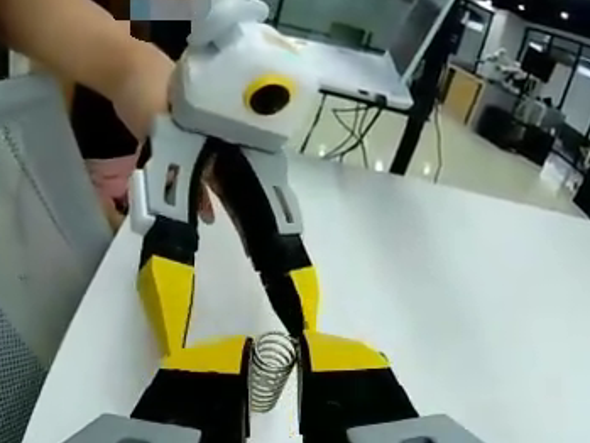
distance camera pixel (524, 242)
About 54 centimeters.
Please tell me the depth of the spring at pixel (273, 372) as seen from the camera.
About 12 centimeters.
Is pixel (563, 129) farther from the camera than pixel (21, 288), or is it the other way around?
Pixel (563, 129).
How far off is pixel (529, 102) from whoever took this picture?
About 410 centimeters.
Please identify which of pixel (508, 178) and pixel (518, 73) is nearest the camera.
Pixel (508, 178).
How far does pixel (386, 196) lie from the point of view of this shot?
About 54 centimeters.
